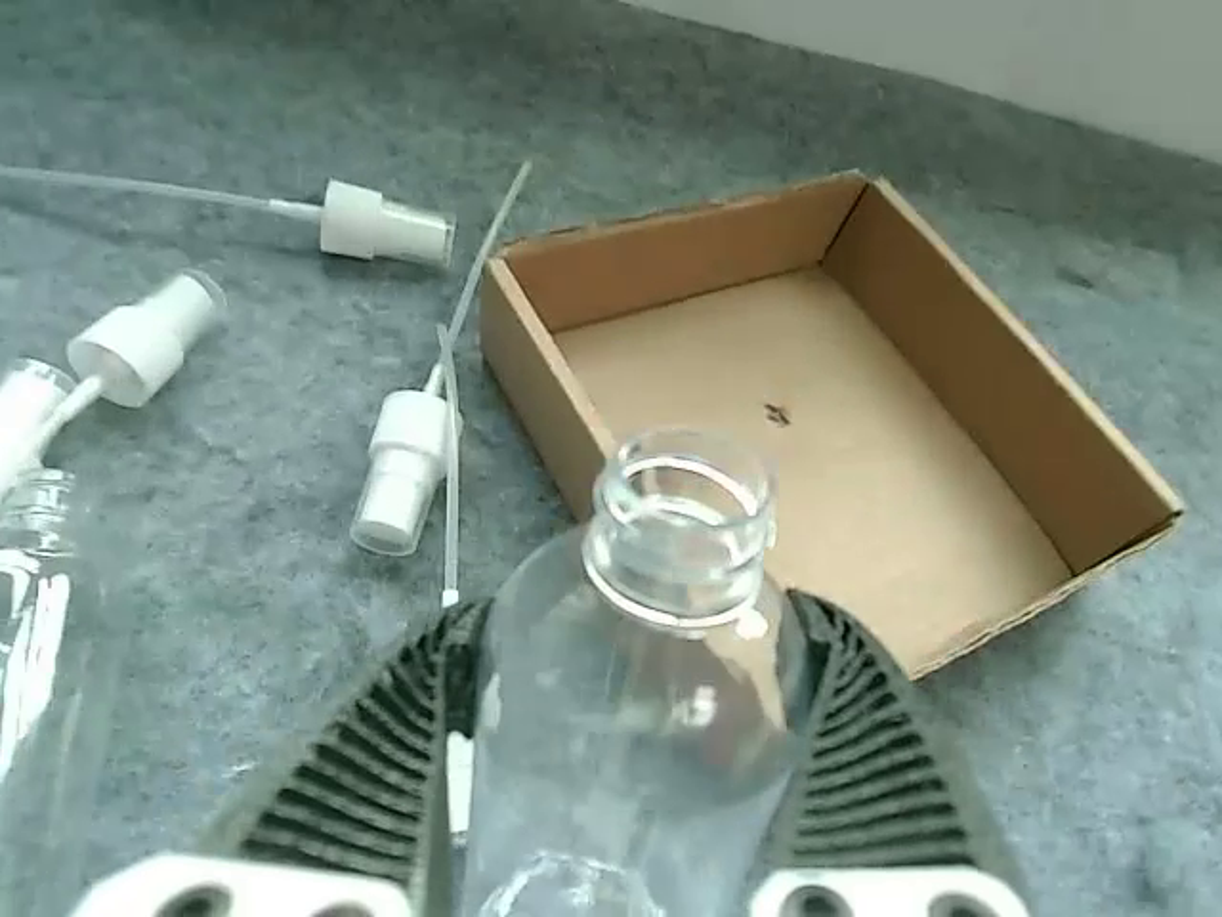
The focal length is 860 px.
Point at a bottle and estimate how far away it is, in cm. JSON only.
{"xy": [646, 688], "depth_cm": 10.1}
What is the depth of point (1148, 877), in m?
0.23
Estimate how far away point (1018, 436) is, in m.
0.29
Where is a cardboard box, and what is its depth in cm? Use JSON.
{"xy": [804, 319], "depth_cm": 32.5}
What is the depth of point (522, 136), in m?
0.35
